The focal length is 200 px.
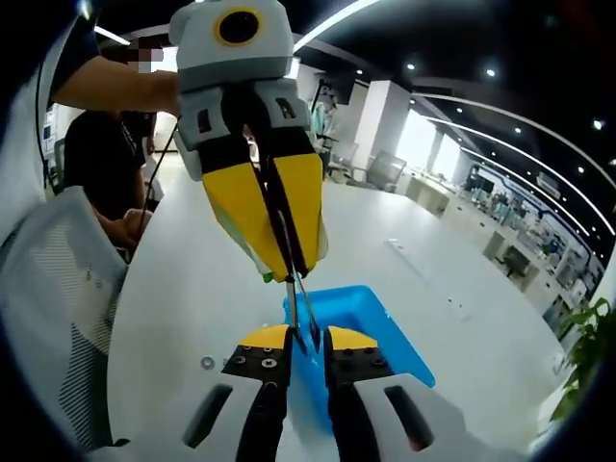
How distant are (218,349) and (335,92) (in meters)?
2.024

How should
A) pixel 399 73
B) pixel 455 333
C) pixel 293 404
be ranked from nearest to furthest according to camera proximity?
pixel 293 404
pixel 455 333
pixel 399 73

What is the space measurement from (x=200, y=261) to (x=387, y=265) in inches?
14.75

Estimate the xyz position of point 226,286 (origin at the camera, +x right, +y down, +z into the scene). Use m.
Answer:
(-0.120, 0.073, 0.273)

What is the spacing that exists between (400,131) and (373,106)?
2.626 feet

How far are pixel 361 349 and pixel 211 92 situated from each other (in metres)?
0.165

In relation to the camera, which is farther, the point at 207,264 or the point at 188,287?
the point at 207,264

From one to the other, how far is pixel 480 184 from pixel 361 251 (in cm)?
541.1

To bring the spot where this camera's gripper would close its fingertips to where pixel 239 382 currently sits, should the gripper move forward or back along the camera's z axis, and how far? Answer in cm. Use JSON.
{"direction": "back", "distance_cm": 7.4}

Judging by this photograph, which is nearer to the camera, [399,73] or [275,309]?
[275,309]

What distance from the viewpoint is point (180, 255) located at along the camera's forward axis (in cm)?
29.2

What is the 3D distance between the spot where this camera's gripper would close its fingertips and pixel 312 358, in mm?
76

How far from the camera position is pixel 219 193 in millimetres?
74

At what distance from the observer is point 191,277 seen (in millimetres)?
263

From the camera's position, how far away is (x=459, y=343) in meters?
0.259

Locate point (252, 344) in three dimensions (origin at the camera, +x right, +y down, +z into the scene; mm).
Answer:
(-26, 50, 83)

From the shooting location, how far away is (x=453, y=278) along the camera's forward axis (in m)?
0.448

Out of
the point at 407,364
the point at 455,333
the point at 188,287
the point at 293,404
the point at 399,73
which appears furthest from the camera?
the point at 399,73

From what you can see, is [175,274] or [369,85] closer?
[175,274]

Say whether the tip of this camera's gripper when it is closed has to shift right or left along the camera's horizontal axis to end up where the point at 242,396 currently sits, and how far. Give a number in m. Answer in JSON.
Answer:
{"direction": "left", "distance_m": 0.024}

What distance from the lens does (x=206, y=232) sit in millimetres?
366

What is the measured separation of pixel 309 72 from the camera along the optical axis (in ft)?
10.806

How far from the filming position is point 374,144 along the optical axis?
372.5 centimetres

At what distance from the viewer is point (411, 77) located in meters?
2.619

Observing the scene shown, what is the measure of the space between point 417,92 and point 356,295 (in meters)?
4.741

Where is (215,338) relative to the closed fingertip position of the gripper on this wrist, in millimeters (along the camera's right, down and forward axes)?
(-114, 58, 73)

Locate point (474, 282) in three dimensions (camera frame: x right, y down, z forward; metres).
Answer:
(0.507, 0.142, 0.460)
